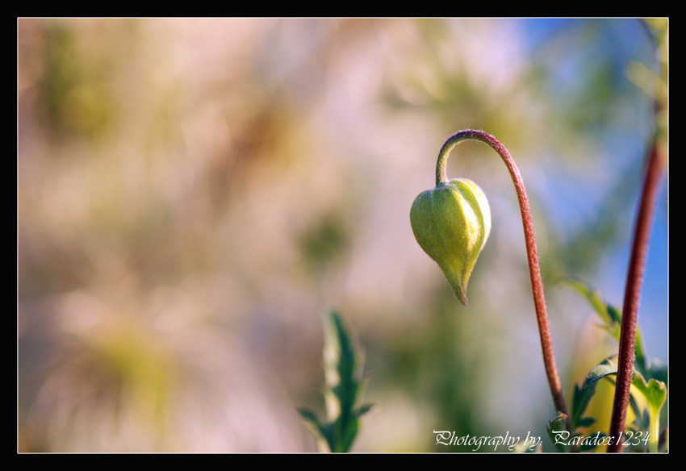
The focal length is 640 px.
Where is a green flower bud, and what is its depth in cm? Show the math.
Location: (452, 228)
Edges: (449, 181), (465, 306)
Apparent size = sqrt((465 - 449)^2 + (306 - 181)^2) = 126 px
Physical size ≈ 2.5 cm
Depth = focal length * physical size / apparent size = 640 * 2.5 / 126 = 12.7 cm
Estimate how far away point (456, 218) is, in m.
0.13
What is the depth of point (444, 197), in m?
0.13
